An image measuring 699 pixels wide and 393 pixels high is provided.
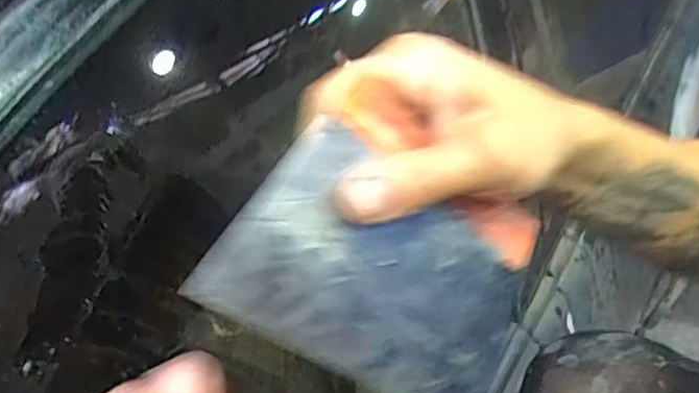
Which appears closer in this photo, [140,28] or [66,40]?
[66,40]

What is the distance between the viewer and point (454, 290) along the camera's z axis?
0.27m

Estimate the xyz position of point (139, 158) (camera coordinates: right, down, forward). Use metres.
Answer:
(-0.104, -0.018, 0.321)

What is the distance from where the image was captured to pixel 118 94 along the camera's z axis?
317 millimetres

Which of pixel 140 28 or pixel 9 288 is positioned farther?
pixel 140 28

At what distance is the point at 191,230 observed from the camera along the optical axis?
337 mm

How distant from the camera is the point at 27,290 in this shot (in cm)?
28.0

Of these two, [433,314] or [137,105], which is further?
[137,105]

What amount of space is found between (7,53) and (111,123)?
0.169ft

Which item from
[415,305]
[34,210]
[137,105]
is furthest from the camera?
[137,105]

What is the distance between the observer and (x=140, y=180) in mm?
318

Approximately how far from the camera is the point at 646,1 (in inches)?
61.60

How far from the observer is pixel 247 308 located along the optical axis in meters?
0.21

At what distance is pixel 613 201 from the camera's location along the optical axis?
1.084 ft

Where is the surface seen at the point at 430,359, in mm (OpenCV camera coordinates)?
(34, 68, 258)

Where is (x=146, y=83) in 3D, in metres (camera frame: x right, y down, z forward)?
(-0.102, -0.056, 0.330)

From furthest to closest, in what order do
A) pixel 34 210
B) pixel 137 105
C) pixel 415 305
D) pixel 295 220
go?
1. pixel 137 105
2. pixel 34 210
3. pixel 415 305
4. pixel 295 220

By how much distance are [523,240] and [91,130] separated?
0.680 feet

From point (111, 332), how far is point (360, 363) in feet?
0.45

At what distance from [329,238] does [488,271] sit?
0.277 feet

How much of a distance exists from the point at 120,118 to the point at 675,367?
0.35 m

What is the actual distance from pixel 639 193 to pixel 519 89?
0.371 ft

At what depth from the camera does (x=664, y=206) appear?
0.35 m
